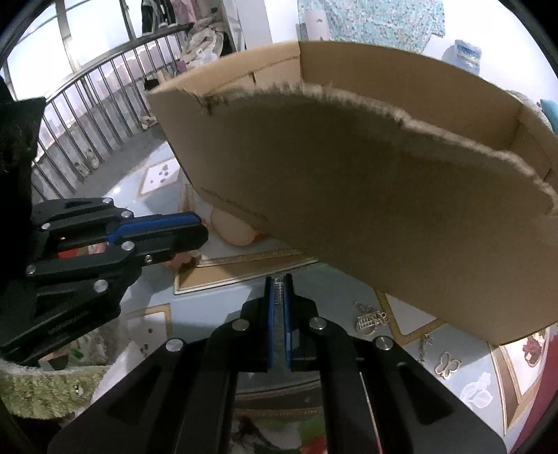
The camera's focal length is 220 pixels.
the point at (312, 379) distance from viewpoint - 9.7 cm
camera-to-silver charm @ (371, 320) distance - 11.1 cm
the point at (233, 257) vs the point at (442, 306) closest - the point at (442, 306)
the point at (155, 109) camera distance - 11.2 cm
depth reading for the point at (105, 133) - 156.0 cm
